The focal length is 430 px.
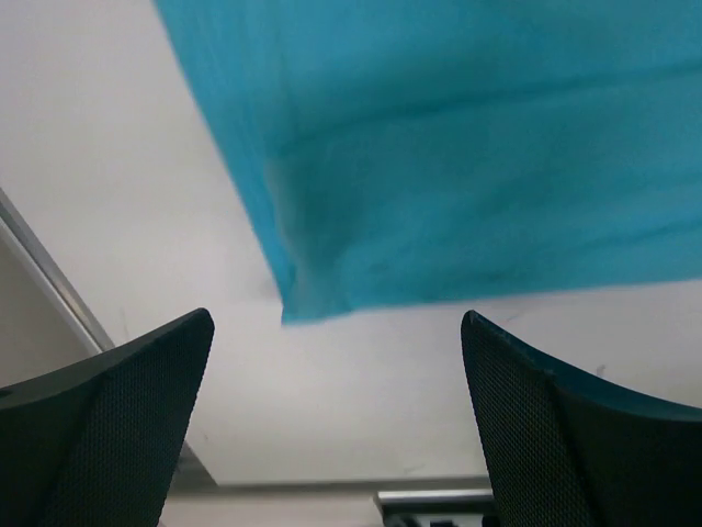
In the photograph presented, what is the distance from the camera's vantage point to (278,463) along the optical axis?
1.007 ft

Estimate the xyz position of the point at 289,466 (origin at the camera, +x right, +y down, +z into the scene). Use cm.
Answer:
(-4.4, 14.2, 30.7)

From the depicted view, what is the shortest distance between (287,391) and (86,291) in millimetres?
130

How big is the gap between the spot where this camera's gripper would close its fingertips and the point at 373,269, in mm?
58

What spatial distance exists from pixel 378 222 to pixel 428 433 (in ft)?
0.48

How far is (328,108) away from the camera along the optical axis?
0.17 meters

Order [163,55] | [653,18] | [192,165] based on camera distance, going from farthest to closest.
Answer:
[192,165] → [163,55] → [653,18]

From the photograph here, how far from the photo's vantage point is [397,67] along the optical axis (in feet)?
0.51

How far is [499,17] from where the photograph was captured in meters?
0.14

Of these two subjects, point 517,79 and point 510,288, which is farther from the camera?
point 510,288

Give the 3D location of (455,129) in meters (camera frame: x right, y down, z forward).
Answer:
(0.040, -0.053, 0.164)

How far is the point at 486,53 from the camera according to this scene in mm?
150

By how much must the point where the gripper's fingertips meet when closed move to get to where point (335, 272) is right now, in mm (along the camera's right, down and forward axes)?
(-2, -14, 57)

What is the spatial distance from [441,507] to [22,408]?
29.6cm

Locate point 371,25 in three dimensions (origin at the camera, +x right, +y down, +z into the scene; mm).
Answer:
(7, -85, 151)

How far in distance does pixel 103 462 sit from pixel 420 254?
0.14 meters

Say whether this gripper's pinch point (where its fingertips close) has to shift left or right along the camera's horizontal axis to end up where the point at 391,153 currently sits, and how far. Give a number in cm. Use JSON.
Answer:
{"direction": "right", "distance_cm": 2.2}

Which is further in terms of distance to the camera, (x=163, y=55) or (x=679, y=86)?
(x=163, y=55)

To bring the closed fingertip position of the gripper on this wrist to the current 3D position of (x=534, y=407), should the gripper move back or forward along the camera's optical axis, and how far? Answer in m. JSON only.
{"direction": "back", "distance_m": 0.063}

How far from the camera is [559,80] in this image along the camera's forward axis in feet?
0.49

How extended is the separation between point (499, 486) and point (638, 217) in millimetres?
125

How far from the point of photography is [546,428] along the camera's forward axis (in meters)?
0.08

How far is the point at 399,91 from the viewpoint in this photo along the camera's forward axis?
0.16 m

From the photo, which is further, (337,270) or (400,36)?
(337,270)

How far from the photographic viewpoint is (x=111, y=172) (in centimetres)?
19.9

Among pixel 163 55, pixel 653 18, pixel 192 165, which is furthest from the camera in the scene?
pixel 192 165

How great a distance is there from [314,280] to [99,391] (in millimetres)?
133
